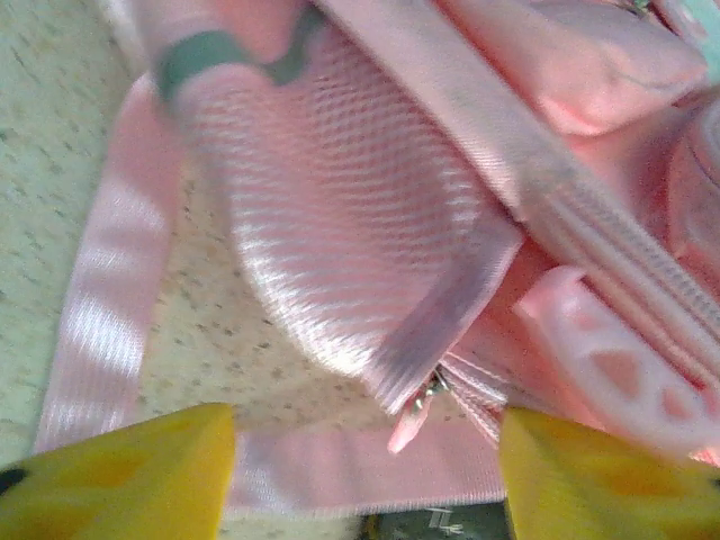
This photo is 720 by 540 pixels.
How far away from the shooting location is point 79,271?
0.14m

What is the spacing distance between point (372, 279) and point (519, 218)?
3.4 cm

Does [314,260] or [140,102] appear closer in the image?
[314,260]

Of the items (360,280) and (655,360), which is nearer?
(655,360)

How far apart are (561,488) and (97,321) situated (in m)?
0.14

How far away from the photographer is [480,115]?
0.09m

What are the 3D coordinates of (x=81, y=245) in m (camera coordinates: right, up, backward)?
(-0.093, 0.008, -0.145)

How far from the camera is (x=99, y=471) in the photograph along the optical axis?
7.1cm

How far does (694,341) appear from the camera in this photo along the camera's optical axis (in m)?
0.08

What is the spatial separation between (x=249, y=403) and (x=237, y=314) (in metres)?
0.03

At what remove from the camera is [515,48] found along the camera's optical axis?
11.0 cm

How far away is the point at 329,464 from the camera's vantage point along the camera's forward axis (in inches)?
6.61

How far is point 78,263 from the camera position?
0.470 ft

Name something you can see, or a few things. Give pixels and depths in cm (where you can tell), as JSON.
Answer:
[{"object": "backpack", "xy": [339, 225]}, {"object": "pink strap", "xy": [102, 305], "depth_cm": 14.4}]

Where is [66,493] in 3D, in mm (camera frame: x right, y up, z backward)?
(-40, -30, -59)

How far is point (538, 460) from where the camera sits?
0.07 meters

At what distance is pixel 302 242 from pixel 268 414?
89 millimetres
